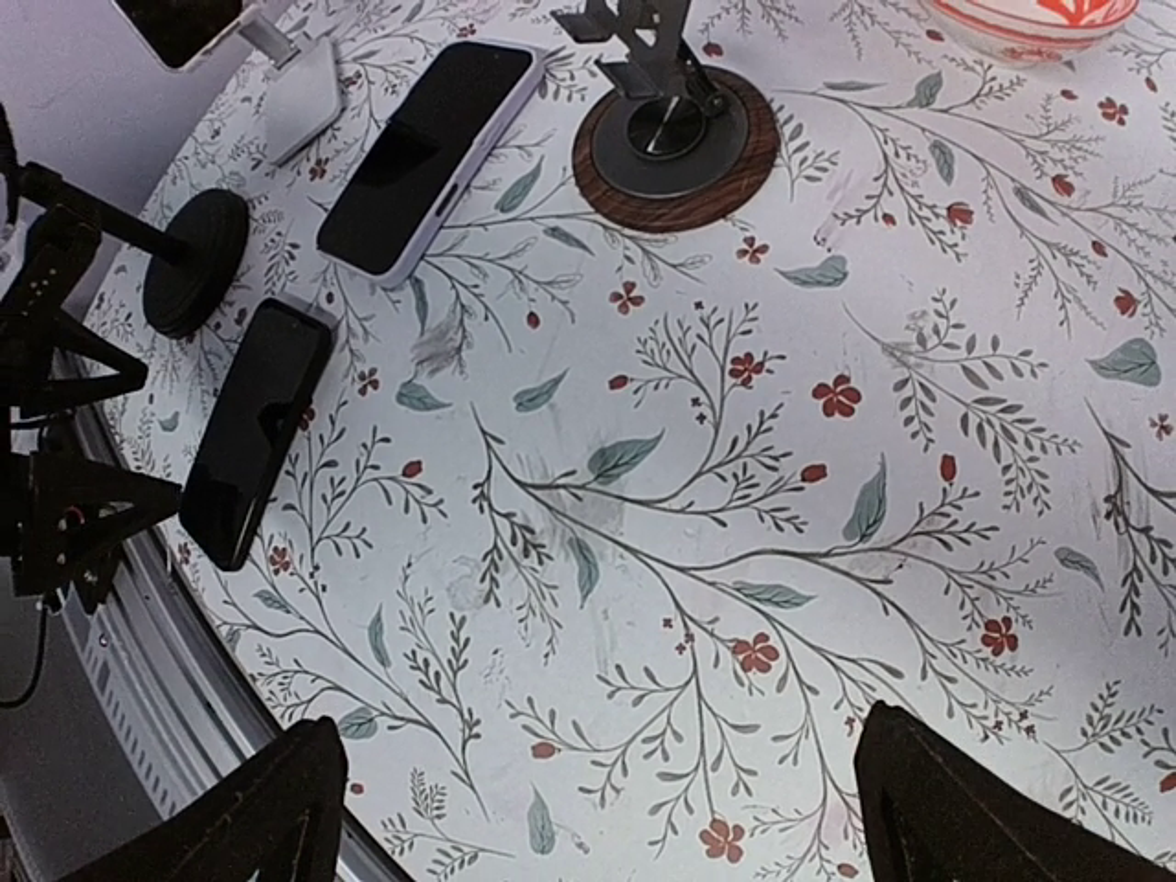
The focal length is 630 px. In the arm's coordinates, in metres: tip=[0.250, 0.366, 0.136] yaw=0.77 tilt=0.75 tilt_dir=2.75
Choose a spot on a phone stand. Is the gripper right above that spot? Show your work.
Phone stand: pixel (675, 147)
Spot straight below the gripper: (724, 661)
Error right in the picture ≈ -0.002 m
Error up in the picture ≈ 0.205 m
Picture right, in the arm's axes = (cos(yaw), sin(yaw)) = (cos(0.77), sin(0.77)) = (0.718, 0.696)
Picture up, in the arm's axes = (-sin(yaw), cos(yaw)) = (-0.696, 0.718)
Move = error right × picture right + error up × picture up = -0.002 × (0.718, 0.696) + 0.205 × (-0.696, 0.718) = (-0.144, 0.146) m
New position = tip + move = (0.250, 0.366) + (-0.144, 0.146) = (0.106, 0.512) m
Distance to move = √((-0.144)² + 0.146²) = 0.205 m
Lined up (within 0.02 m)? 0.205 ≥ 0.02, so no
